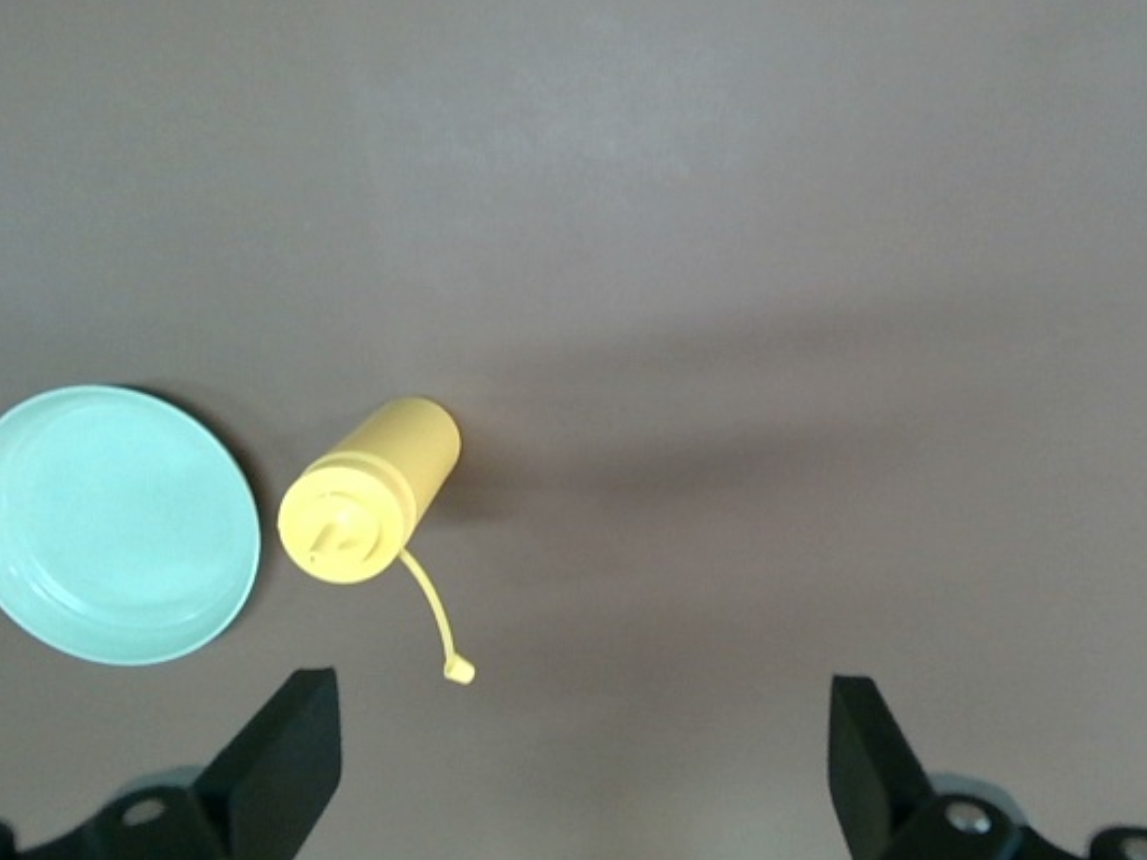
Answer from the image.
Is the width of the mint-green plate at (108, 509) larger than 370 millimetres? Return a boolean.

false

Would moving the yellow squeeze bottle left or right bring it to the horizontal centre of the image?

right

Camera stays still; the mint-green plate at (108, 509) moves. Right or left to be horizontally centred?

right

